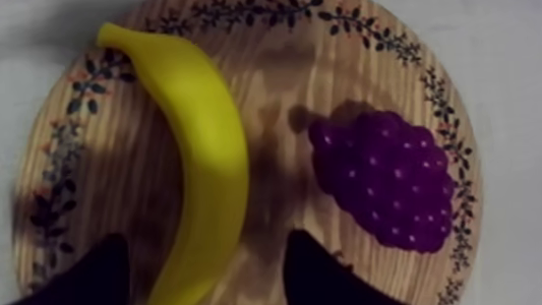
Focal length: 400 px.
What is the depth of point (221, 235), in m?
0.174
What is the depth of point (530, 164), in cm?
27.1
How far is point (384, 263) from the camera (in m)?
0.239
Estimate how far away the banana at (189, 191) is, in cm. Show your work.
Actual size ≈ 12.4 cm
Endpoints: (160, 35), (209, 292)
Size in the image = √((209 − 160)² + (292 − 35)²) = 262 px
Depth = focal length × actual size ÷ size in the image = 400 × 12.4 ÷ 262 = 18.9 cm
